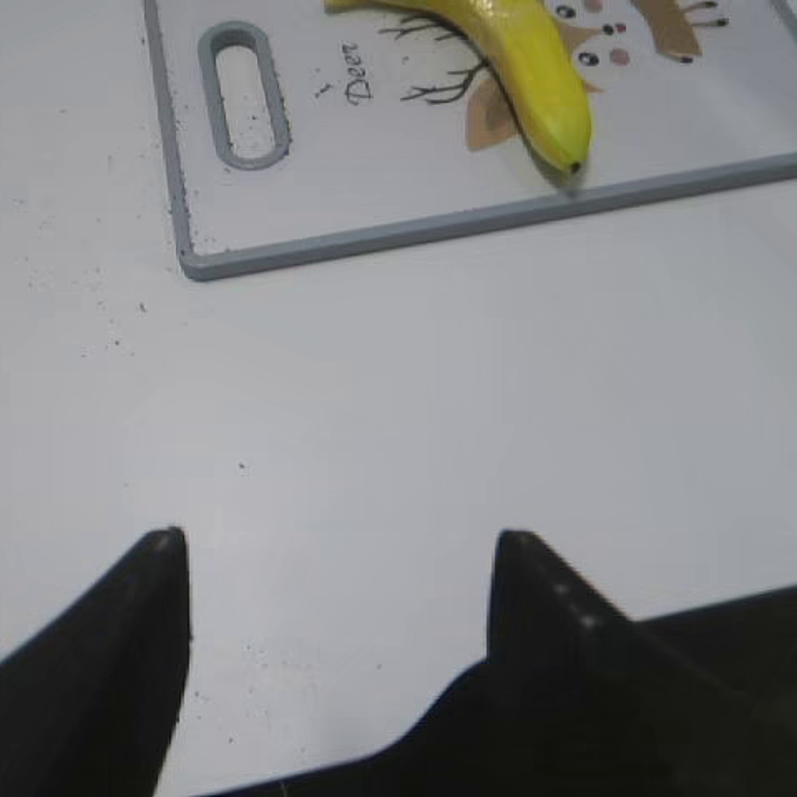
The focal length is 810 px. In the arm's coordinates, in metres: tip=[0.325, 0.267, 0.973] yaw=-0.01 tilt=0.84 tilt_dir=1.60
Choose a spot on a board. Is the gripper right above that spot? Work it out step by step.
Board: pixel (384, 125)
Spot straight below the gripper: (352, 718)
Error right in the image ≈ 0.018 m
Error up in the image ≈ 0.285 m
Image right, in the arm's axes = (cos(yaw), sin(yaw)) = (cos(-0.01), sin(-0.01)) = (1.000, -0.010)
Image up, in the arm's axes = (-sin(yaw), cos(yaw)) = (0.010, 1.000)
Move = error right × image right + error up × image up = 0.018 × (1.000, -0.010) + 0.285 × (0.010, 1.000) = (0.021, 0.285) m
New position = tip + move = (0.325, 0.267) + (0.021, 0.285) = (0.346, 0.552) m
Distance to move = √(0.021² + 0.285²) = 0.286 m
Lined up (within 0.02 m)? 0.286 ≥ 0.02, so no
